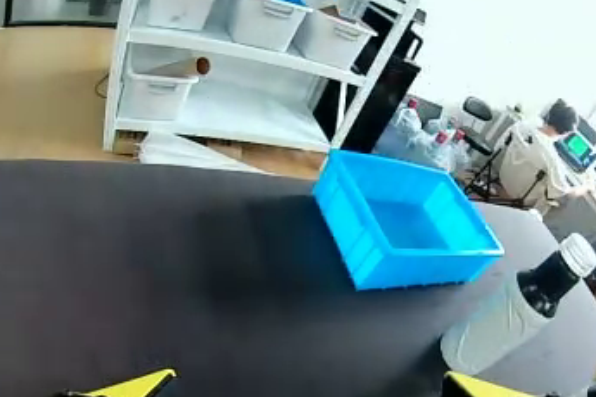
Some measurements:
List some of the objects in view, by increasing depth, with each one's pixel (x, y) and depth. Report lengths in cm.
- blue plastic bin: [393, 223]; 51.1 cm
- white metal shelf: [211, 40]; 118.2 cm
- white storage bin: [144, 95]; 129.7 cm
- white storage bin: [327, 38]; 132.6 cm
- white metal shelf: [211, 109]; 159.2 cm
- white bottle: [406, 121]; 193.5 cm

